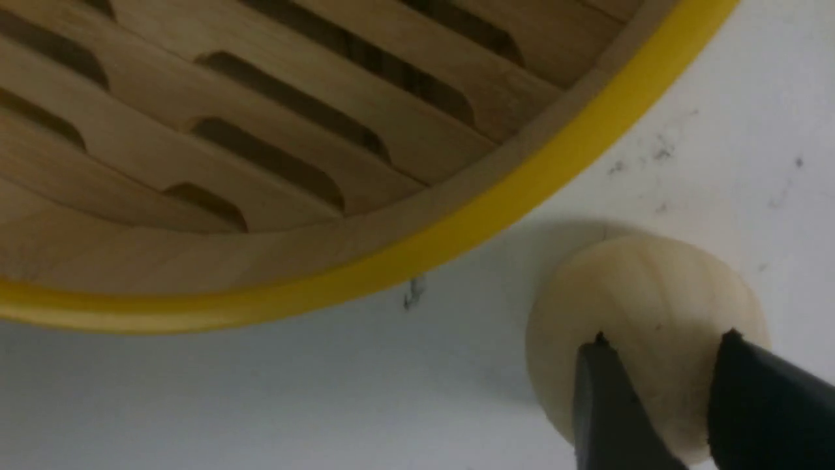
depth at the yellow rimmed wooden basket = 13.1 centimetres
